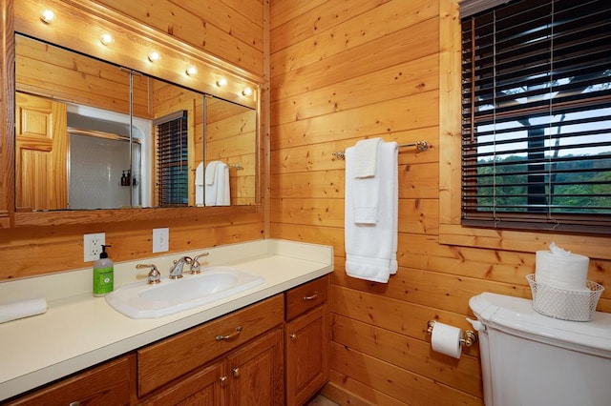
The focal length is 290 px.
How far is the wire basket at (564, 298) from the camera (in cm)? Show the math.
Edges: (526, 279), (604, 288)
Physical size ≈ 26.4 cm
Apparent size = sqrt((604 - 526)^2 + (288 - 279)^2) = 79 px
Distance from the camera = focal length * physical size / apparent size = 290 * 26.4 / 79 = 96.9 cm
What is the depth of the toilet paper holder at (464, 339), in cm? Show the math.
Edges: (427, 326), (476, 340)
Physical size ≈ 22.3 cm
Apparent size = sqrt((476 - 427)^2 + (340 - 326)^2) = 51 px
Distance from the camera = focal length * physical size / apparent size = 290 * 22.3 / 51 = 126.8 cm
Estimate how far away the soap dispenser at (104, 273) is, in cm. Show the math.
Edges: (103, 244), (103, 296)
Physical size ≈ 21.1 cm
Apparent size = 296 - 244 = 52 px
Distance from the camera = focal length * physical size / apparent size = 290 * 21.1 / 52 = 117.7 cm
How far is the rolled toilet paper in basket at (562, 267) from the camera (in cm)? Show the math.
Edges: (535, 267), (587, 273)
Physical size ≈ 18.0 cm
Apparent size = sqrt((587 - 535)^2 + (273 - 267)^2) = 52 px
Distance from the camera = focal length * physical size / apparent size = 290 * 18.0 / 52 = 100.4 cm
